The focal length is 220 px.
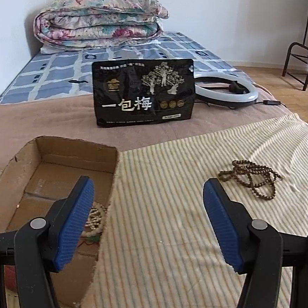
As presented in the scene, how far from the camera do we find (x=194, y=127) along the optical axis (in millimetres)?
509

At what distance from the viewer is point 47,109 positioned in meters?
0.540

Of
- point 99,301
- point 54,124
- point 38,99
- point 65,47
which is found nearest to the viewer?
point 99,301

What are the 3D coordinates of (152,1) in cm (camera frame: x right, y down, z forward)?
(-0.2, -79.0, 93.5)

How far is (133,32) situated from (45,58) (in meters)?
0.499

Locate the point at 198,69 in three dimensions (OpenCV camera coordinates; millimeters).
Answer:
(186, -346, 844)

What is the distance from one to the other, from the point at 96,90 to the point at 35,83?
45.0 cm

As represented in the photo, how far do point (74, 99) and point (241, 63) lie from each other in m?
1.829

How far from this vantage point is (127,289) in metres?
0.239

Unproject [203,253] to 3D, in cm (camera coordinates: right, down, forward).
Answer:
(7.0, 14.2, 28.0)

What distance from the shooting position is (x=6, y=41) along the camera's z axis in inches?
26.06

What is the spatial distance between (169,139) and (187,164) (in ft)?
0.268

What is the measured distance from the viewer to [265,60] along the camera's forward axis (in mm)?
1885

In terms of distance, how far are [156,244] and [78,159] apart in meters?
0.199

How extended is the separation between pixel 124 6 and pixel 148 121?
2.620 ft

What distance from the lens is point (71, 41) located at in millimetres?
983

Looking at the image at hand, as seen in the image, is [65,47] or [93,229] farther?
[65,47]

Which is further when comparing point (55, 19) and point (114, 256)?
point (55, 19)

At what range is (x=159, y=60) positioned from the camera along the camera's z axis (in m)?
0.446

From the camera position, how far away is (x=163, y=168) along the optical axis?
404mm

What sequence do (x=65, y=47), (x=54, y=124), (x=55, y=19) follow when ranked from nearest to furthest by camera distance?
(x=54, y=124), (x=55, y=19), (x=65, y=47)

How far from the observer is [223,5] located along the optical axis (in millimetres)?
1447

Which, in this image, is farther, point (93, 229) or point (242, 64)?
point (242, 64)
